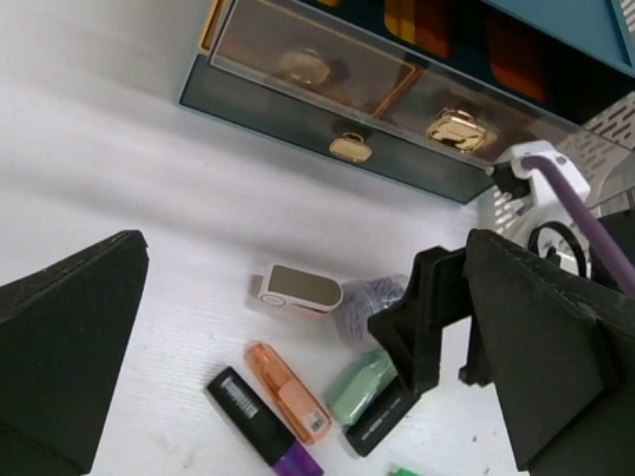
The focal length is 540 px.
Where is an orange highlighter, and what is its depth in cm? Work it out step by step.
Position in the image: (309, 419)
Edge pixels: (253, 346), (322, 437)
Apparent span = √((322 - 253)² + (437 - 346)²) = 114 px
Real span ≈ 8.5 cm
Distance = focal length · real span / apparent span = 540 · 8.5 / 114 = 40.3 cm
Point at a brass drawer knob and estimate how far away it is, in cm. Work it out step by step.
Position in the image: (352, 147)
Edge pixels: (334, 141), (371, 153)
Apparent span = √((371 - 334)² + (153 - 141)²) = 39 px
Real span ≈ 3.7 cm
Distance = focal length · real span / apparent span = 540 · 3.7 / 39 = 51.2 cm
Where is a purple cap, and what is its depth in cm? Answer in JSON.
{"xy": [296, 468], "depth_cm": 38.3}
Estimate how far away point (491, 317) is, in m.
0.13
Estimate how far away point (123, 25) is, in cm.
51.8
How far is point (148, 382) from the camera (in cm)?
38.0
